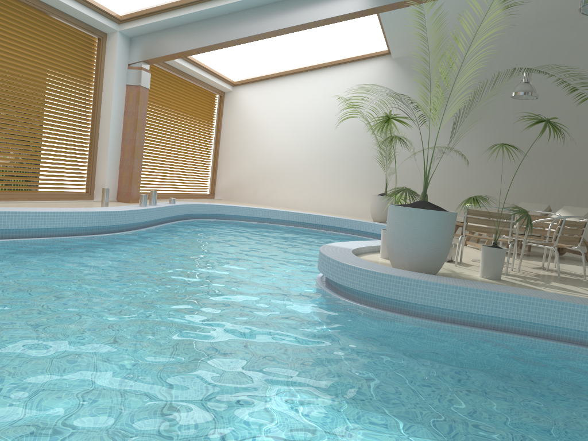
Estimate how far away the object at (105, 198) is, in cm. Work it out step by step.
Opposite edges: (106, 187), (104, 207)
True size: about 30.8 cm
Apparent size = sqrt((106 - 104)^2 + (207 - 187)^2) = 20 px
Focal length: about 510 px
Depth = focal length * true size / apparent size = 510 * 30.8 / 20 = 785.4 cm
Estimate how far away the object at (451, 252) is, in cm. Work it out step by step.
Opposite edges: (454, 243), (449, 261)
True size: about 23.7 cm
Apparent size = sqrt((454 - 449)^2 + (261 - 243)^2) = 19 px
Depth = focal length * true size / apparent size = 510 * 23.7 / 19 = 636.2 cm
